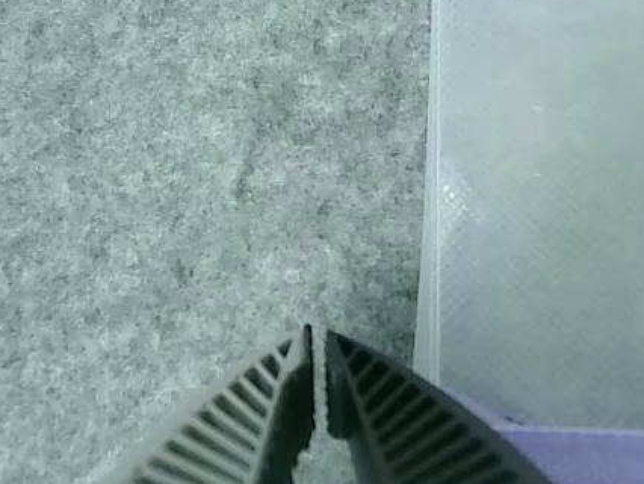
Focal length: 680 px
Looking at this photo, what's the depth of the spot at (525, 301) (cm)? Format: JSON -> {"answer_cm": 15.1}
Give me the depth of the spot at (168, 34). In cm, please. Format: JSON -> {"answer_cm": 19.3}
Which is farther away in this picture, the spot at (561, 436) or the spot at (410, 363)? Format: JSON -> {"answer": "spot at (410, 363)"}
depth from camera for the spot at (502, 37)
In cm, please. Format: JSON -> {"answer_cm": 17.0}
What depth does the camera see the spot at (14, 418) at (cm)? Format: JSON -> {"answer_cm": 17.2}
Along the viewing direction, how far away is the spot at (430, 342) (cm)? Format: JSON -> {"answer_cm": 15.4}
